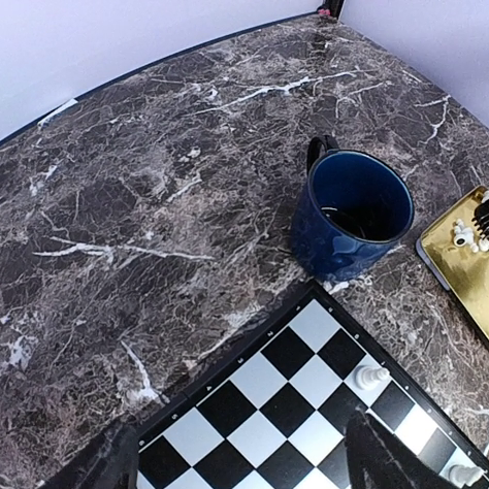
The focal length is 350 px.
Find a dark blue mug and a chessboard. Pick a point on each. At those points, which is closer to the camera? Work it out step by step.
Dark blue mug: pixel (354, 210), depth: about 32.7 cm
Chessboard: pixel (256, 428), depth: about 23.5 cm
Comparison: 23.5 < 32.7
Closer to the camera: chessboard
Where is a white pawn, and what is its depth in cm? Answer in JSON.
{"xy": [368, 377], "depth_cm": 25.1}
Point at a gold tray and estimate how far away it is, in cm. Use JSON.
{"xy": [487, 281], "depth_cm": 32.8}
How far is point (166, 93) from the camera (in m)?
0.412
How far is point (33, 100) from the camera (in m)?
0.375
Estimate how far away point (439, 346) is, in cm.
29.3
